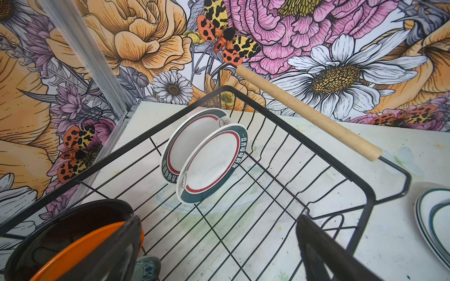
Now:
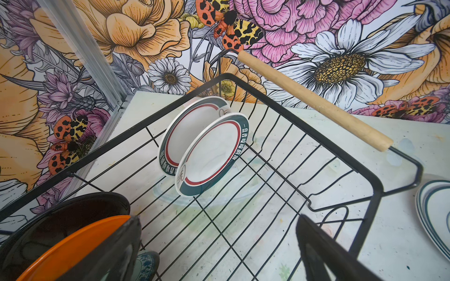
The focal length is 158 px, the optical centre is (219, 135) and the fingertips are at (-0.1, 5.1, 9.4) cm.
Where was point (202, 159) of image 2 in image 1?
[203, 167]
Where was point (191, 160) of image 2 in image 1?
[192, 168]
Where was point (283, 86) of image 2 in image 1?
[278, 99]
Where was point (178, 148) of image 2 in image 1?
[180, 157]
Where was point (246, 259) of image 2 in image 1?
[245, 266]
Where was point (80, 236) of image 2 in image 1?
[86, 241]
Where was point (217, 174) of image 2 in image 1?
[218, 182]
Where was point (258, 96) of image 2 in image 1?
[256, 107]
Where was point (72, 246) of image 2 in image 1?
[78, 251]
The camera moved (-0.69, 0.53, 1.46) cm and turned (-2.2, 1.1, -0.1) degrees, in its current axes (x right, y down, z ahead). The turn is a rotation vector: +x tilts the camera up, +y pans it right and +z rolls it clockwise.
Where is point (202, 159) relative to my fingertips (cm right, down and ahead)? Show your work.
Same point in image 1: (203, 167)
Lens distortion: small
With the camera's turn undone = (203, 167) rotated by (2.2, -1.1, 0.1) degrees = (200, 161)
Parallax in x = 200 - 202 = -2 px, too small to triangulate
Depth by eye ≈ 29.5 cm
Right of the camera ≈ -3.1 cm
Down from the camera ≈ 4.2 cm
Offset = (right, down, depth) - fingertips = (-3.1, 4.2, 29.5) - (-0.1, 5.1, 9.4) = (-3.0, -0.9, 20.1) cm
Would closing now pinch that exact spot? no
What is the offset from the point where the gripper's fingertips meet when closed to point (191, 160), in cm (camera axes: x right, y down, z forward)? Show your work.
Same point in image 1: (192, 168)
Lens distortion: small
With the camera's turn undone = (192, 168) rotated by (2.2, -1.1, 0.1) degrees = (189, 162)
Parallax in x = 189 - 191 = -2 px, too small to triangulate
Depth by eye ≈ 26.6 cm
Right of the camera ≈ -4.7 cm
Down from the camera ≈ 3.9 cm
Offset = (right, down, depth) - fingertips = (-4.7, 3.9, 26.6) - (-0.1, 5.1, 9.4) = (-4.6, -1.2, 17.2) cm
Would closing now pinch that exact spot? no
